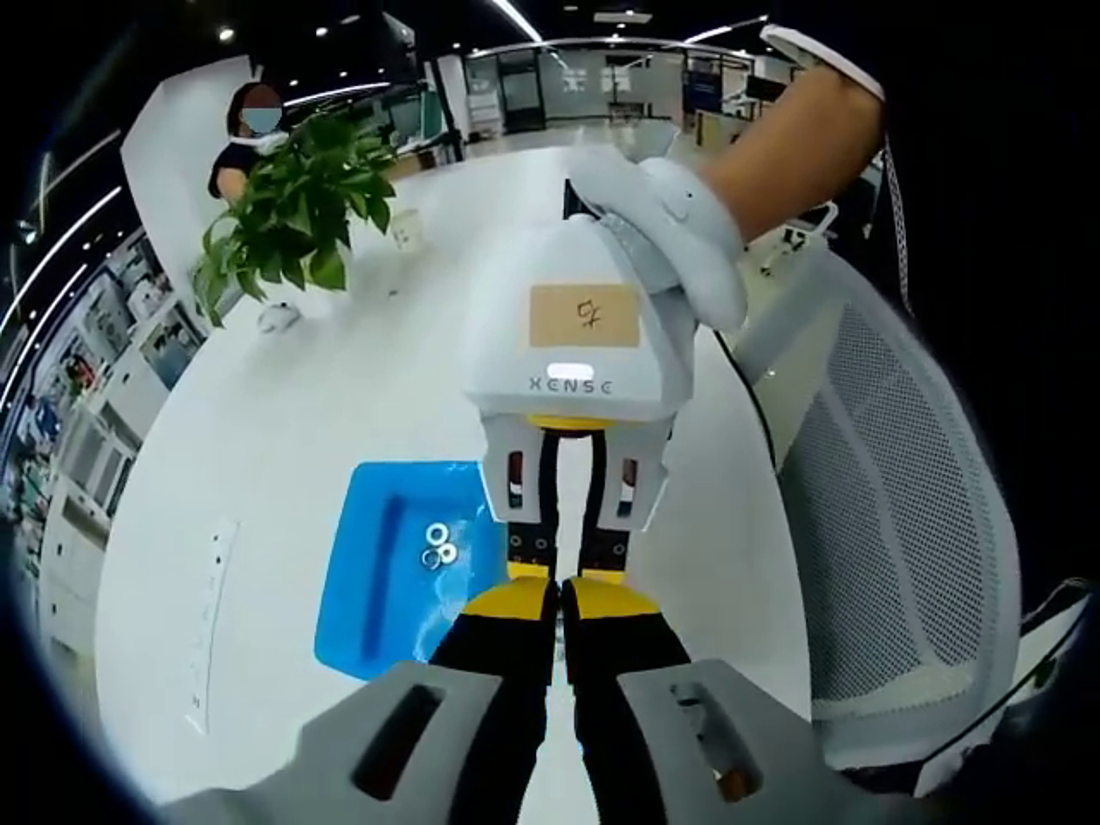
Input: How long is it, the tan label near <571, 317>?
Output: 2.6 cm
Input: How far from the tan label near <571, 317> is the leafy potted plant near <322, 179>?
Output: 52.0 cm
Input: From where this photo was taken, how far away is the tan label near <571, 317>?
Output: 8.4 cm
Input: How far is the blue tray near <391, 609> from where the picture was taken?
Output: 23.6 cm
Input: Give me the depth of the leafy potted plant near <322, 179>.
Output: 34.6 cm
